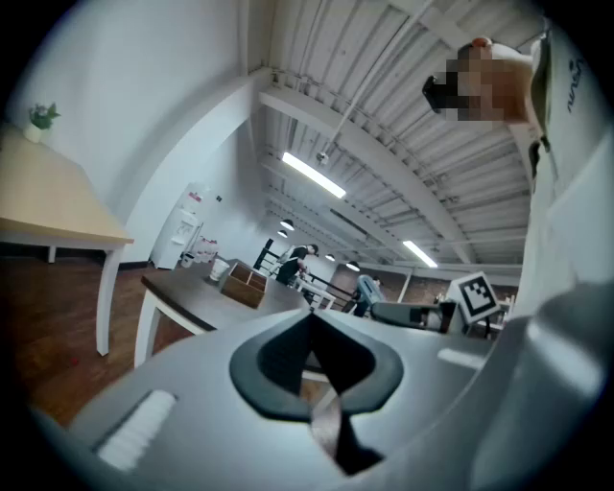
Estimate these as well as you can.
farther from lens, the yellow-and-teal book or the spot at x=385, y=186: no yellow-and-teal book visible
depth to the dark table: 0.4 meters
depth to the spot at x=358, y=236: 4.3 meters
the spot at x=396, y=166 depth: 1.7 meters
